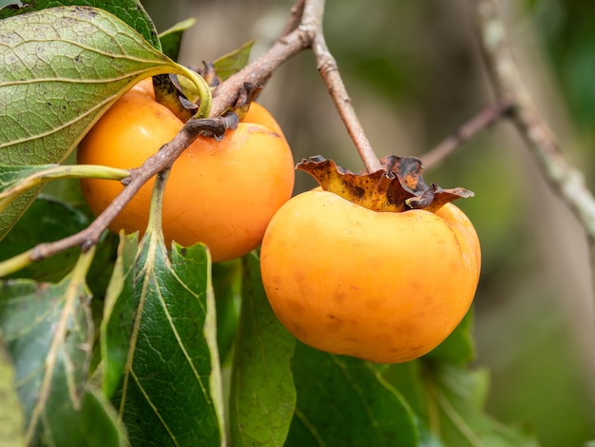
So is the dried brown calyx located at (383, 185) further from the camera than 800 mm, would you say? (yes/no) no
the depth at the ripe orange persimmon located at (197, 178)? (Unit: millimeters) 351 mm
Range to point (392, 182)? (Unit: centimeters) 34.8 cm
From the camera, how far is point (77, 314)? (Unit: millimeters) 323 mm
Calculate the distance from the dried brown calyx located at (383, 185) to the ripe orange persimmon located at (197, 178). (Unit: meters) 0.057 m
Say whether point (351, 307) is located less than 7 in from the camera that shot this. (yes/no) no
